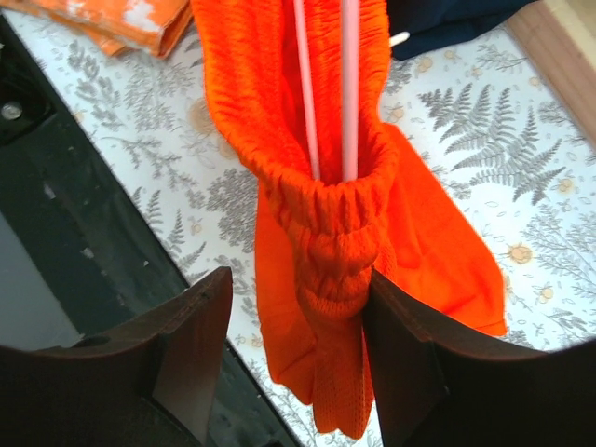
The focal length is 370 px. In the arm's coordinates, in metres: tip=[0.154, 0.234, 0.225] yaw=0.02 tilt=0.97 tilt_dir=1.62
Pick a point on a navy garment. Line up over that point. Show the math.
Navy garment: at (438, 23)
Spot straight below the gripper: (305, 268)
Offset right in the picture ≈ 0.125 m
Offset up in the picture ≈ 0.229 m
Picture right, in the arm's axes = (cos(yaw), sin(yaw)) = (cos(0.02), sin(0.02)) = (1.000, 0.020)
Picture up, in the arm's axes = (-sin(yaw), cos(yaw)) = (-0.020, 1.000)
Move = offset right * picture right + offset up * picture up = 0.125 * (1.000, 0.020) + 0.229 * (-0.020, 1.000) = (0.120, 0.232) m
Goal = tip + move = (0.154, 0.234) + (0.120, 0.232) = (0.274, 0.466) m
Length of the move = sqrt(0.120^2 + 0.232^2) = 0.261 m
Lined up to begin with (within 0.02 m)? 0.261 >= 0.02, so no
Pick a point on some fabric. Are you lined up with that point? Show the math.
Fabric: at (328, 230)
Spot straight below the gripper: (305, 268)
Offset right in the picture ≈ 0.012 m
Offset up in the picture ≈ 0.014 m
Picture right, in the arm's axes = (cos(yaw), sin(yaw)) = (cos(0.02), sin(0.02)) = (1.000, 0.020)
Picture up, in the arm's axes = (-sin(yaw), cos(yaw)) = (-0.020, 1.000)
Move = offset right * picture right + offset up * picture up = 0.012 * (1.000, 0.020) + 0.014 * (-0.020, 1.000) = (0.012, 0.014) m
Goal = tip + move = (0.154, 0.234) + (0.012, 0.014) = (0.166, 0.248) m
Length of the move = sqrt(0.012^2 + 0.014^2) = 0.018 m
Lined up (within 0.02 m)? 0.018 < 0.02, so yes
